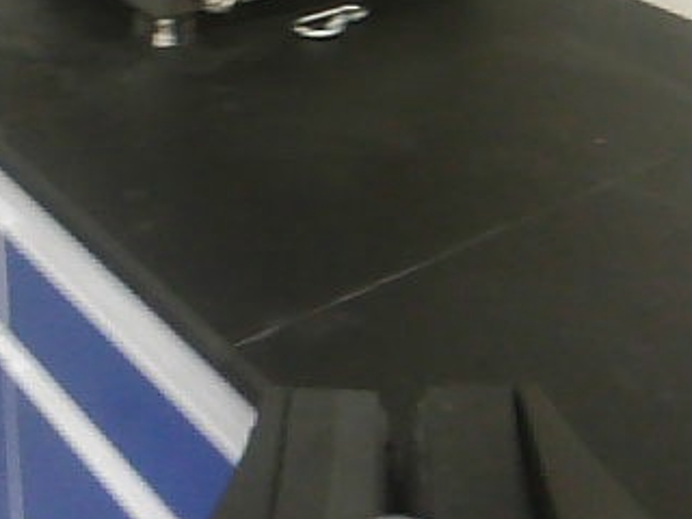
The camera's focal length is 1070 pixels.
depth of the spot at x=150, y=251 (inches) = 26.4
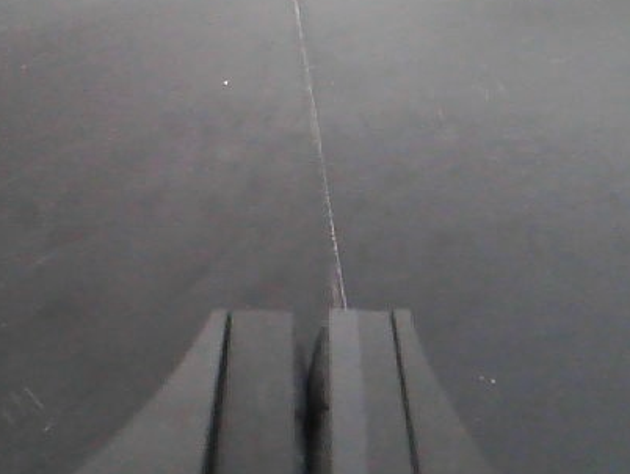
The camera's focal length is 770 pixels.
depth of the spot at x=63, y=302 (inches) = 12.7
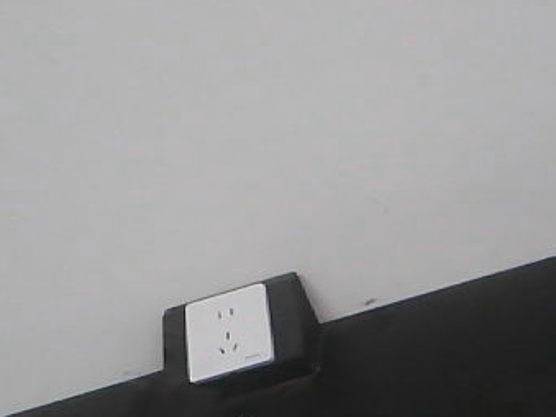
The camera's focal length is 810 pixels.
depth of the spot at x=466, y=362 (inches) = 26.9
